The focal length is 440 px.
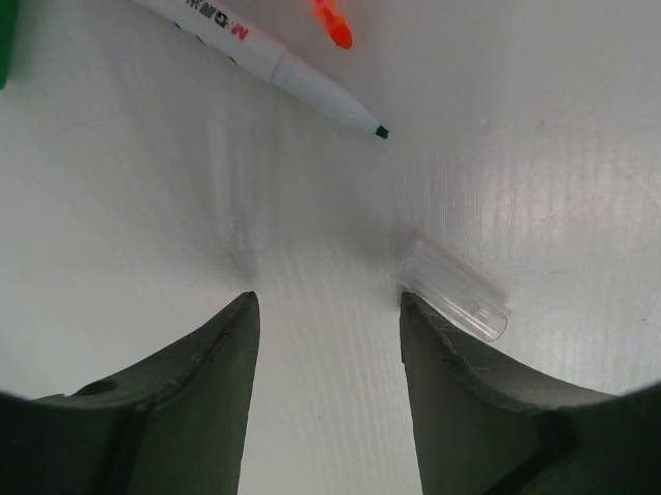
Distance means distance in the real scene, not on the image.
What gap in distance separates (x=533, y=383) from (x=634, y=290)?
0.294ft

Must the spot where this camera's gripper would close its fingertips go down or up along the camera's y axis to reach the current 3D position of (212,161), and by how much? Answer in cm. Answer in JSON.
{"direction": "up", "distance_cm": 4.4}

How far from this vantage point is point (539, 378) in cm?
7.8

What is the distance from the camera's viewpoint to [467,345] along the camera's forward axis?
96mm

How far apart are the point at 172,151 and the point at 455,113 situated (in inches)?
3.20

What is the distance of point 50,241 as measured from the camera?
0.16 m

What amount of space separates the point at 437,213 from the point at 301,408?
10.7 cm

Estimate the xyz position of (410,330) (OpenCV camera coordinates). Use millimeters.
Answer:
(23, 23, 125)

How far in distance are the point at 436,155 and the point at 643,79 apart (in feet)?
0.17

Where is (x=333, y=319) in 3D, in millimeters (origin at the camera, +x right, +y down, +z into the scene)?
(1, 26, 160)

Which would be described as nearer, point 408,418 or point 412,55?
point 412,55

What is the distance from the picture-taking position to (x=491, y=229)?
0.13 meters

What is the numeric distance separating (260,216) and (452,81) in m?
0.07

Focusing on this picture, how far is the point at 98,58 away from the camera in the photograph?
11.9cm

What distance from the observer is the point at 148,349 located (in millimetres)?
181

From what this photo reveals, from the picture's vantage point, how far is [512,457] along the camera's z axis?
0.06 metres

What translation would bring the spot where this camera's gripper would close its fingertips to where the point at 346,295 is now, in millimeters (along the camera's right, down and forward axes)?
(6, -2, 4)

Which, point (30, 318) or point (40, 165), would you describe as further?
point (30, 318)

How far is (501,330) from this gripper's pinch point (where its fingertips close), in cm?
6.1

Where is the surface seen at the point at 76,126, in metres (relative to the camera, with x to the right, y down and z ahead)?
(-0.075, -0.036, 0.131)

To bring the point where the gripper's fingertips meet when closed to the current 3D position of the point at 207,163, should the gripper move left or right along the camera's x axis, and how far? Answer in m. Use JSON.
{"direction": "left", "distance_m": 0.036}

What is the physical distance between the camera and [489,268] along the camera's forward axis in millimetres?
140

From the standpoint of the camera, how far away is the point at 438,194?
5.06 inches

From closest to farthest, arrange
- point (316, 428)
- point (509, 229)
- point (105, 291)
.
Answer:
1. point (509, 229)
2. point (105, 291)
3. point (316, 428)

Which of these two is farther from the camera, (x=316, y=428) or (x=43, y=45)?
(x=316, y=428)

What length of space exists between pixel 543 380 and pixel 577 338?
0.289 feet

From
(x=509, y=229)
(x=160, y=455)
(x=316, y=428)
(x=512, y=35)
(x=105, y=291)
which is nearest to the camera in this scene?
(x=160, y=455)
